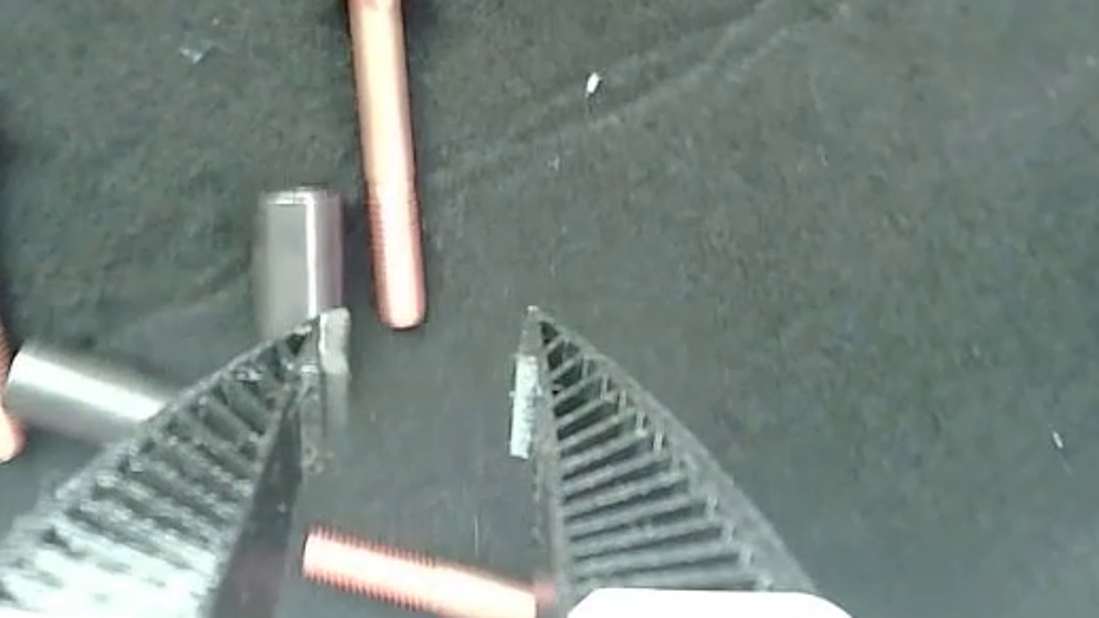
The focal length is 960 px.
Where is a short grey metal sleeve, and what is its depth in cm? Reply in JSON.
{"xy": [298, 241], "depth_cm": 17.4}
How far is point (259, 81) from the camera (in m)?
0.185
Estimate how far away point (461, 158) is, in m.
0.187
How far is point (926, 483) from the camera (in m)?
0.196
